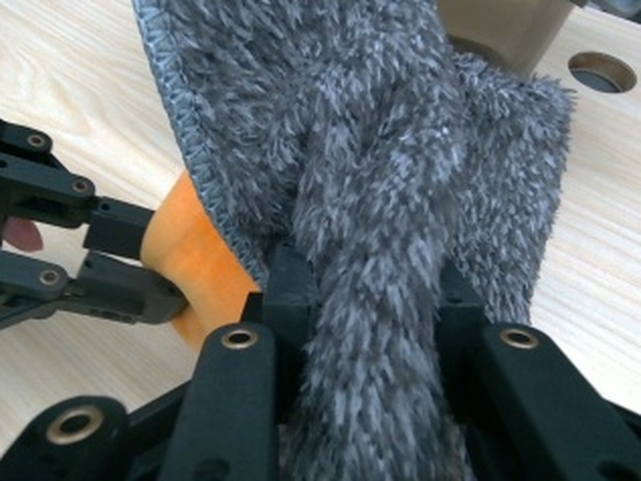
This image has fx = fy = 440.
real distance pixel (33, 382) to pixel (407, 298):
8.0 inches
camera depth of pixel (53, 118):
11.4 inches
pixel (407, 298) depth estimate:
2.9 inches
